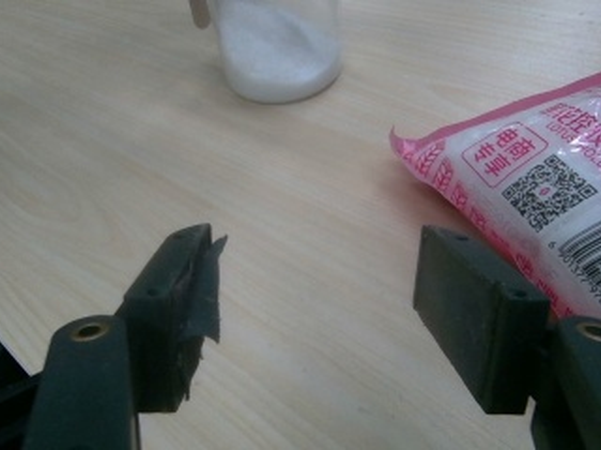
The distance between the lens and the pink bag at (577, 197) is 5.3 in.
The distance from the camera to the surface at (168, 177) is 8.8 in.
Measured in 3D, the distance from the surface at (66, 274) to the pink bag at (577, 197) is 8.2 in.
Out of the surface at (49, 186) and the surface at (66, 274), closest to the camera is the surface at (66, 274).
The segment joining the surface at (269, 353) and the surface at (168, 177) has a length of 4.7 in.
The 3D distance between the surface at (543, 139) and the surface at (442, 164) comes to 1.5 in.
